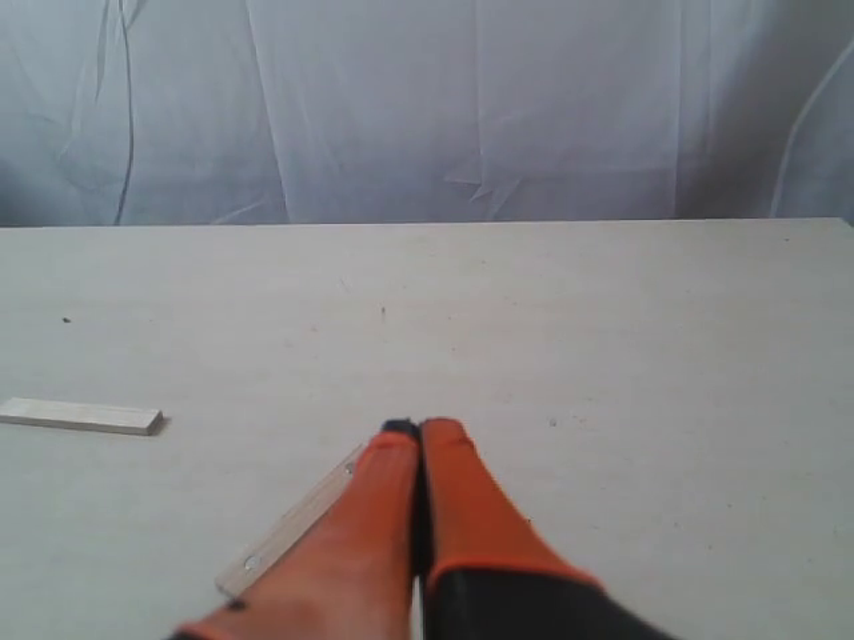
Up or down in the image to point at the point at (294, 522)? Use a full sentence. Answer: In the wrist camera frame, the gripper points at the point at (294, 522) by going down.
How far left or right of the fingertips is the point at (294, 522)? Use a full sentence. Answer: The lateral offset of the point at (294, 522) from the gripper fingertips is 68 millimetres to the left.
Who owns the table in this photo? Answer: The photo can't tell.
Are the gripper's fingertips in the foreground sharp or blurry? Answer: Blurry
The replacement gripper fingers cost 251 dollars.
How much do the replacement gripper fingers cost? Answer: They cost 251 dollars.
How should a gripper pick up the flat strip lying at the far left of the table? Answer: Grip it gently across its narrow width and lift it straight up.
